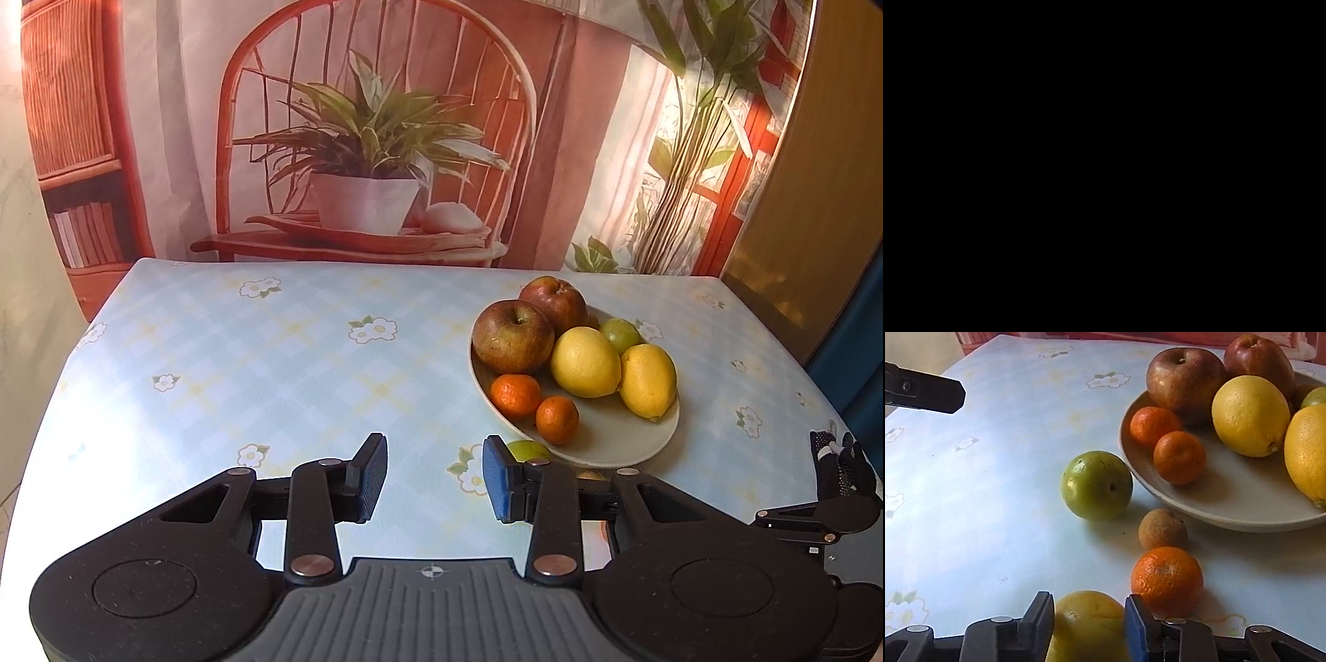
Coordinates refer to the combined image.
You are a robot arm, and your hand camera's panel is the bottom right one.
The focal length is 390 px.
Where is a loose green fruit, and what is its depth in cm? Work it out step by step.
Pixel: (1097, 486)
Opposite edges: (1060, 486), (1133, 486)
Size in pixels = 1133 - 1060 = 73 px
Real size ~ 4.6 cm
Depth = focal length * real size / size in pixels = 390 * 4.6 / 73 = 24.6 cm
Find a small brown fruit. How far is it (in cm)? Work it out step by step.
Pixel: (1163, 530)
Opposite edges: (1138, 530), (1185, 527)
Size in pixels = sqrt((1185 - 1138)**2 + (530 - 527)**2) = 47 px
Real size ~ 2.8 cm
Depth = focal length * real size / size in pixels = 390 * 2.8 / 47 = 23.2 cm
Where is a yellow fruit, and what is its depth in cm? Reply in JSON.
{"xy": [1087, 641], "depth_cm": 13.4}
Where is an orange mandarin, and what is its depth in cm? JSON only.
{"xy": [1167, 579], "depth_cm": 18.8}
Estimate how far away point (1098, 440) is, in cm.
33.2
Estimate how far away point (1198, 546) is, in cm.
23.2
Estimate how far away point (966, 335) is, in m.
0.767
